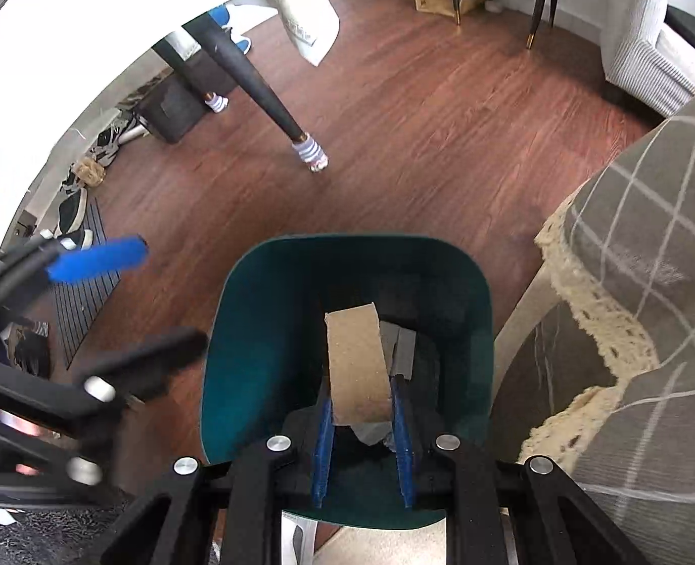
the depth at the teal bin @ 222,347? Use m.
It's 0.255 m away.
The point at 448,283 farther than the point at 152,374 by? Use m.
The point at 448,283 sits 0.180 m further back.
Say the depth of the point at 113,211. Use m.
Looks like 0.830 m.
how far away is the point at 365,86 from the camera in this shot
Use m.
The point at 365,86 sits about 0.740 m away.
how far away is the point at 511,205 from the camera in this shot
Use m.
0.529 m.
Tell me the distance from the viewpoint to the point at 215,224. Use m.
Roughly 0.669 m from the viewpoint.
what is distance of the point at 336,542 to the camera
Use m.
Looks like 0.380 m.
